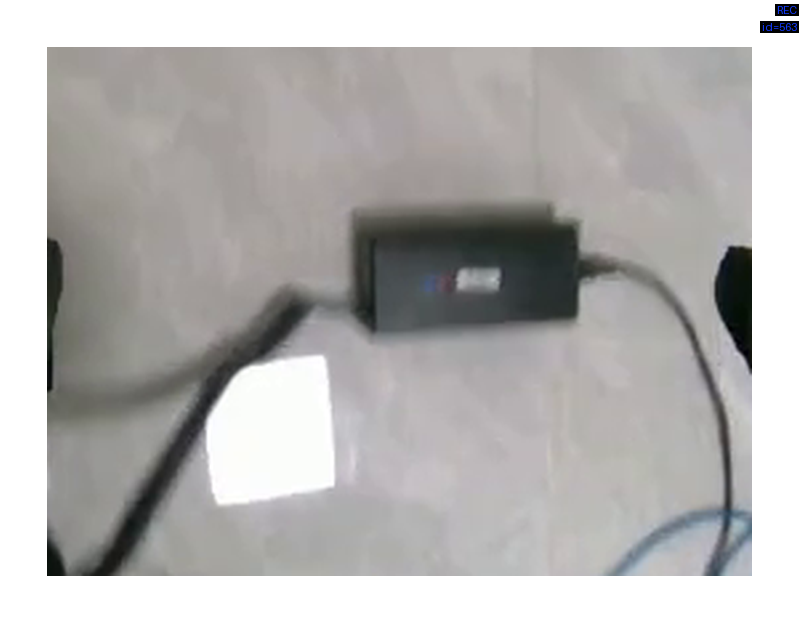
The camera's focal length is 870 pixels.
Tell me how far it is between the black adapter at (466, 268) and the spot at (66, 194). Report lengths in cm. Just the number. 36.0
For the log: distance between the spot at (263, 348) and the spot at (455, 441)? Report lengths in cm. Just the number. 22.1
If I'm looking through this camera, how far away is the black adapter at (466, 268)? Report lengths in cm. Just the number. 80.3
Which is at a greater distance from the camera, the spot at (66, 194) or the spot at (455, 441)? spot at (455, 441)
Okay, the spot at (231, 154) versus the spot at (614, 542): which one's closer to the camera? spot at (231, 154)
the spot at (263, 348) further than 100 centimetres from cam no
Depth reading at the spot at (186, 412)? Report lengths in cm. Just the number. 78.9
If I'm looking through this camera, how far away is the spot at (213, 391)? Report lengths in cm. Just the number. 77.7
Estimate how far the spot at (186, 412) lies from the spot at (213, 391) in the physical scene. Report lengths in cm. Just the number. 3.6
